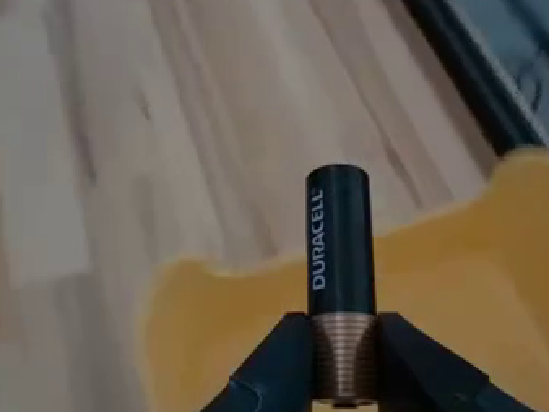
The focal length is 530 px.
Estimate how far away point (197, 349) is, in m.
0.241
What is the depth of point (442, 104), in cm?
35.5
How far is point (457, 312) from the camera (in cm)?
28.0
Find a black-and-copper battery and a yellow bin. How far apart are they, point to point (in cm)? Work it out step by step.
Black-and-copper battery: at (340, 253), depth ≈ 10.4 cm
Yellow bin: at (484, 273), depth ≈ 28.8 cm
Offset across the image ≈ 9.9 cm
Depth offset = 28.8 − 10.4 = 18.4 cm
Distance = √(offset across the image² + depth offset²) = √(9.9² + 18.4²) = 20.9 cm
